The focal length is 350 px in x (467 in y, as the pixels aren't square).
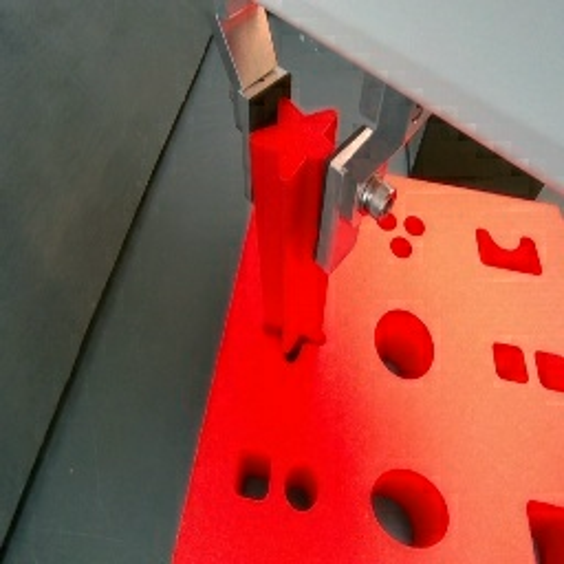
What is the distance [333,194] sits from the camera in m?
0.112

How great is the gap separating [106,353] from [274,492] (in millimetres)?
155

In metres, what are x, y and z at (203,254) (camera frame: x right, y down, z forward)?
(-0.061, -0.019, 0.295)

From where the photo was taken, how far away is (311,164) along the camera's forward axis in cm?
11.9

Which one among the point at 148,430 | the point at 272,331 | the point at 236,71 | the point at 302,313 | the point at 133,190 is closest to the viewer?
the point at 236,71

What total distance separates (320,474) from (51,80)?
11.49 inches

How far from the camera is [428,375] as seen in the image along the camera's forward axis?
196 millimetres

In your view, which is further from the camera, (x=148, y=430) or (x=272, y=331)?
(x=148, y=430)

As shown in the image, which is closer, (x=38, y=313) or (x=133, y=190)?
(x=38, y=313)

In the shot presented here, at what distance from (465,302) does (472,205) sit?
0.070 m

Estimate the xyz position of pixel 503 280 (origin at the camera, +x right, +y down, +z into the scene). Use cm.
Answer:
(15.1, -0.2, 22.6)

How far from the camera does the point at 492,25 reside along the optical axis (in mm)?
59

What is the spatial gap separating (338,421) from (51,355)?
192mm

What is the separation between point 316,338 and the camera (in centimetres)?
19.8

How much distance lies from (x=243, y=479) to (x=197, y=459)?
2.8 cm

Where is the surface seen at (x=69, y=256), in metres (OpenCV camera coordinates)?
(-0.153, -0.015, 0.254)

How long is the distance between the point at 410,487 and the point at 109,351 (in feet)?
0.699

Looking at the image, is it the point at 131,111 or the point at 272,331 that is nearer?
the point at 272,331

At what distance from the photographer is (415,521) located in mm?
193

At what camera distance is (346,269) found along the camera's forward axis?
0.228m

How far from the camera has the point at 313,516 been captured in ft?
0.539

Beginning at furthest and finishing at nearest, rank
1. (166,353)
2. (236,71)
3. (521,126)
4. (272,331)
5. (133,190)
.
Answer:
(133,190) > (166,353) > (272,331) > (236,71) > (521,126)

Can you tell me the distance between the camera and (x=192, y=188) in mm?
329
